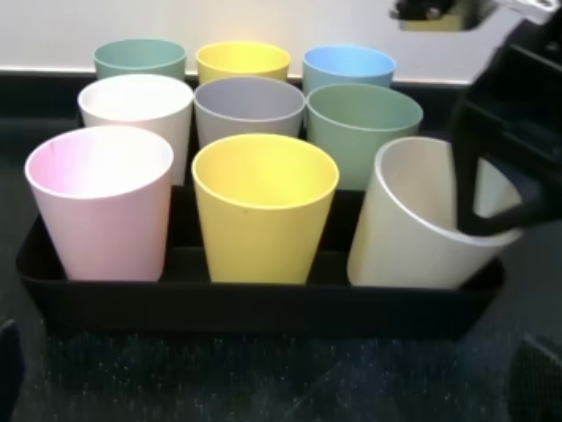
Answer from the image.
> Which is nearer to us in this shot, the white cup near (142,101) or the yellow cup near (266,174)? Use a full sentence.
The nearer to the camera, of the white cup near (142,101) and the yellow cup near (266,174), is the yellow cup.
